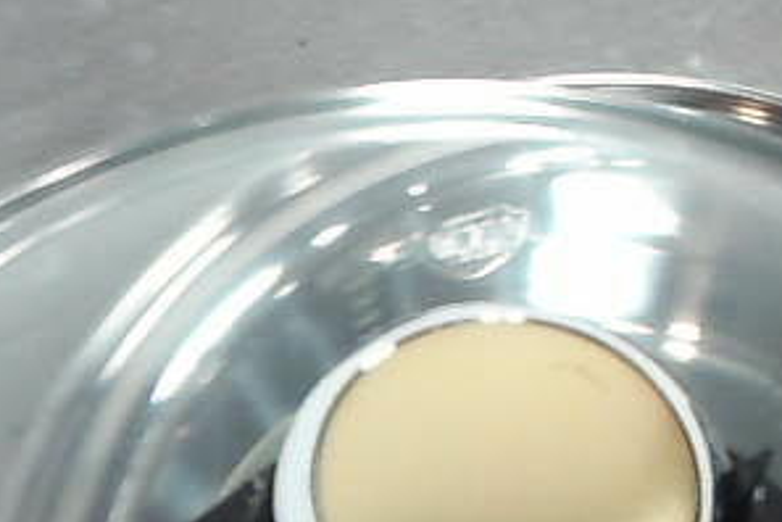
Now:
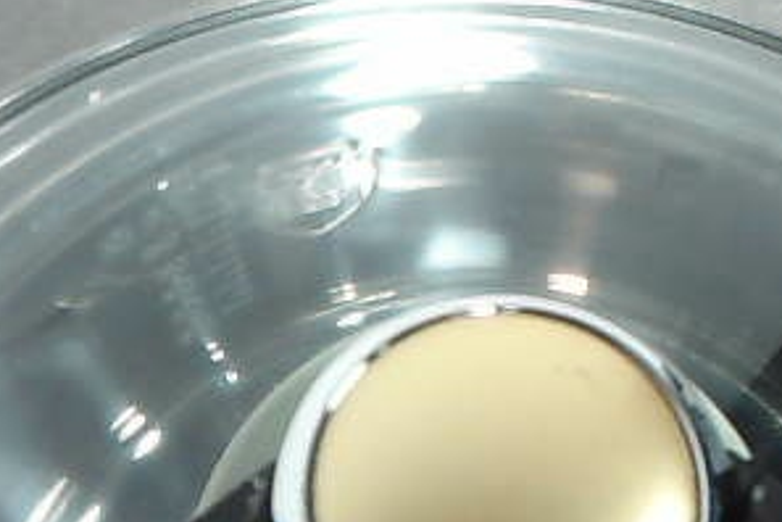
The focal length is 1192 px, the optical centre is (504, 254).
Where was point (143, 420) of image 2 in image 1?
hidden
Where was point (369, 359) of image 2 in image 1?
moved
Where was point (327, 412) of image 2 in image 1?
moved
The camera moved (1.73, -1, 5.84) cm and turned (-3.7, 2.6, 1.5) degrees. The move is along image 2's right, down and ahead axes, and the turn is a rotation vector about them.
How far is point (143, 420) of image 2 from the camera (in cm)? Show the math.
In image 1: hidden, so can't triangulate
Depth ≈ 21.5 cm
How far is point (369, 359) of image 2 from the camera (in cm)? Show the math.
In image 1: it moved, so can't triangulate
Depth ≈ 11.8 cm
